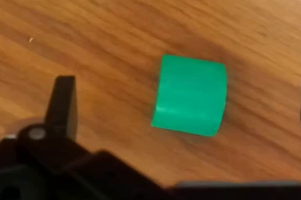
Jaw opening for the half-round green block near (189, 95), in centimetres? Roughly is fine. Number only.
3
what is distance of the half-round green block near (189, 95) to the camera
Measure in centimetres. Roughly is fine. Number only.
19
